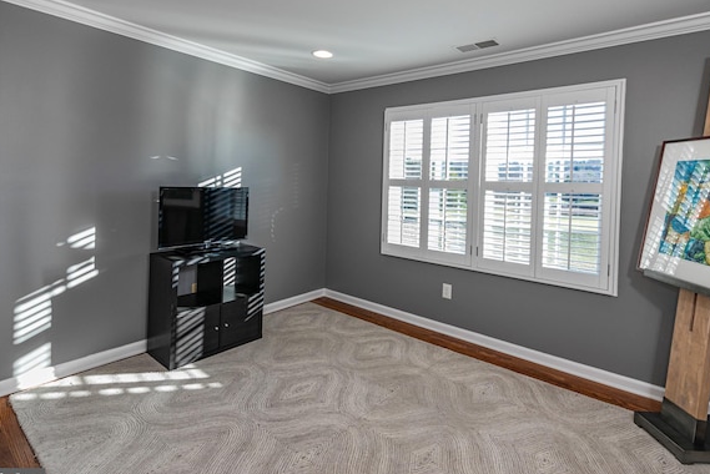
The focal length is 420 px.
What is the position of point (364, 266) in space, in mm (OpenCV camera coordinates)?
(109, 316, 4611)

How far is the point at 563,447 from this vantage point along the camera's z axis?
90.9 inches

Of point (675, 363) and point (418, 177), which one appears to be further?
point (418, 177)

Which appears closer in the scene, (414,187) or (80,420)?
(80,420)

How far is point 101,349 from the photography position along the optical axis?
3.13m

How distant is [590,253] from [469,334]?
127cm

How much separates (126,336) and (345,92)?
319cm

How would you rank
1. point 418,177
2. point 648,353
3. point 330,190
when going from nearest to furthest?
point 648,353, point 418,177, point 330,190

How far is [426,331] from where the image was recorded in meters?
4.05

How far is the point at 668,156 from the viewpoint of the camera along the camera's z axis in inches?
102

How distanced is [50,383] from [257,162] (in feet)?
7.78

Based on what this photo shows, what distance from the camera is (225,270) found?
3.64 metres

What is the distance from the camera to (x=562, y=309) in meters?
3.26

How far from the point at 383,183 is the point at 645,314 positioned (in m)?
2.49

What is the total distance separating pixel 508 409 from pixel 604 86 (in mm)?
2293

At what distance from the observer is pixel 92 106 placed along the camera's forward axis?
2929 millimetres

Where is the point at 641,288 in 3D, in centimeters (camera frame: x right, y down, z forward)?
(195, 35, 287)

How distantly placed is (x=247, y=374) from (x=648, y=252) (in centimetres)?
278

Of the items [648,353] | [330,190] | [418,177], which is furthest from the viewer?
[330,190]

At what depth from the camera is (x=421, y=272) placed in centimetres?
413

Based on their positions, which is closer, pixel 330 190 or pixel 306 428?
pixel 306 428

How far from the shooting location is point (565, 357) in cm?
325

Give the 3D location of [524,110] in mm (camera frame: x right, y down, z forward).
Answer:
(1342, -1003, 3329)
